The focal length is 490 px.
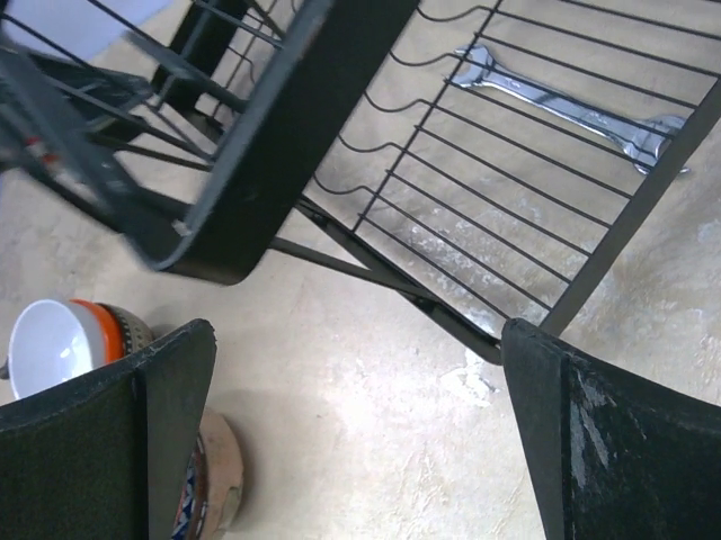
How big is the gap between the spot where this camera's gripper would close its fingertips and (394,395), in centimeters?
19.4

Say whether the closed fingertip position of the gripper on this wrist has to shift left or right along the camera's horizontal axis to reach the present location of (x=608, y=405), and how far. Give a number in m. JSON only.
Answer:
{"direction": "right", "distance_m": 0.045}

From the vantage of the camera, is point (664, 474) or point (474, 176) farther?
point (474, 176)

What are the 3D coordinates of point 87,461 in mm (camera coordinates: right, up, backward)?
(-45, -32, -80)

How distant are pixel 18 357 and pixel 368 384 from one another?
31.6 cm

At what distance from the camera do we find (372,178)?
0.376 m

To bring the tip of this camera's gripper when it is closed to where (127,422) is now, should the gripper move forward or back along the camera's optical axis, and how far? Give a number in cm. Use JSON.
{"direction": "back", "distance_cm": 5.5}

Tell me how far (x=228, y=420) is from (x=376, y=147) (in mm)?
254

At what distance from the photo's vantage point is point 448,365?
1.028 feet

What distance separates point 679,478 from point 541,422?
0.052 metres

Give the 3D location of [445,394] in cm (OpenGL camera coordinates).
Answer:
(5.4, -7.9, -31.1)

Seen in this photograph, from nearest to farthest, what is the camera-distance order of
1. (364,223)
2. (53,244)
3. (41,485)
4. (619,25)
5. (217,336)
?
(41,485)
(619,25)
(364,223)
(217,336)
(53,244)

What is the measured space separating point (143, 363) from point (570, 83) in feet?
0.988

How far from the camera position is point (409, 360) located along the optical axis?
0.329 meters

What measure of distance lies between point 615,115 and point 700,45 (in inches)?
2.14

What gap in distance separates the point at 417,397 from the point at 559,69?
23.1cm

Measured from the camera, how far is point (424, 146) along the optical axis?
35.6 centimetres

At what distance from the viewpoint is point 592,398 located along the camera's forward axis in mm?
91

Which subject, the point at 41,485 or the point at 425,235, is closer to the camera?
the point at 41,485

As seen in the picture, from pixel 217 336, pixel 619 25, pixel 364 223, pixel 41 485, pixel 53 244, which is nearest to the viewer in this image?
pixel 41 485

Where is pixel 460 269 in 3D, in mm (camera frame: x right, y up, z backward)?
(65, 0, -322)

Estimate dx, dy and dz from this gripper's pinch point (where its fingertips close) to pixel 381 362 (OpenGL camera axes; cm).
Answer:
(1.5, -4.7, -19.1)

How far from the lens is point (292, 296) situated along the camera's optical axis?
0.397 m

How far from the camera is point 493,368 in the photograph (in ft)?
0.975

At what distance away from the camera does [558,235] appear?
291mm

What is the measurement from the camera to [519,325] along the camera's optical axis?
0.451 feet

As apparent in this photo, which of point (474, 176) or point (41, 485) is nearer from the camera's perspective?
point (41, 485)
